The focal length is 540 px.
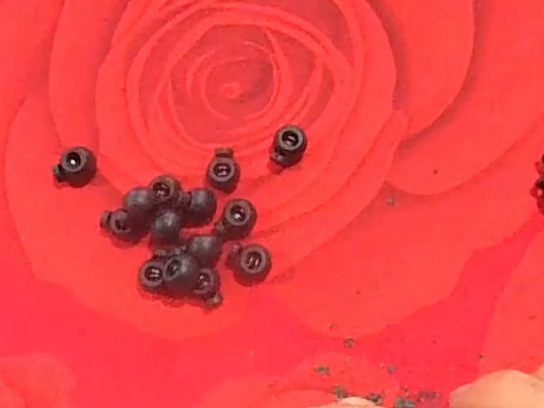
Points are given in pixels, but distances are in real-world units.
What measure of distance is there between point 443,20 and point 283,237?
13.5 centimetres

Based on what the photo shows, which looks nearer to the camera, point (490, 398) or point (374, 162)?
point (490, 398)

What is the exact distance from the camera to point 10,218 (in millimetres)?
259

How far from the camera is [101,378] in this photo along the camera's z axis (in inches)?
9.47

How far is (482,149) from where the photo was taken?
0.255 meters

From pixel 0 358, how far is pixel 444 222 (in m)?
0.210

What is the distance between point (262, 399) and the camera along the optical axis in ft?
0.780

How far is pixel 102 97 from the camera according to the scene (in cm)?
27.0

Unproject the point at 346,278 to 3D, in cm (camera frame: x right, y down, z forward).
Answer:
(3.4, 3.4, 24.8)

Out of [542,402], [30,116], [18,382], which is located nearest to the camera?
[542,402]

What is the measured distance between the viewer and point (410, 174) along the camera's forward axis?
0.257 meters

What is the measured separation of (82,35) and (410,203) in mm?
183

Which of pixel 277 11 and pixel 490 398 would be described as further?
pixel 277 11

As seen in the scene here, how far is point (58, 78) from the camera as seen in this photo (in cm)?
27.2

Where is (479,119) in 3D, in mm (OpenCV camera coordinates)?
(99, -40, 258)

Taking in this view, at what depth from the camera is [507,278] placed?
0.241 metres

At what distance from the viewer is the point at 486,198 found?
249 millimetres

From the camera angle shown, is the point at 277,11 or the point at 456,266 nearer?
the point at 456,266

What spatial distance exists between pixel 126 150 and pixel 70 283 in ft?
0.221

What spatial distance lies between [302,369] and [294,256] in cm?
5.0

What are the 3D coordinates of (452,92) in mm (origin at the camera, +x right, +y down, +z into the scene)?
(87, -54, 263)

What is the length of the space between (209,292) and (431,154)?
12.2 cm

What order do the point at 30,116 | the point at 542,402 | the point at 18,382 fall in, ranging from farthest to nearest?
the point at 30,116 → the point at 18,382 → the point at 542,402
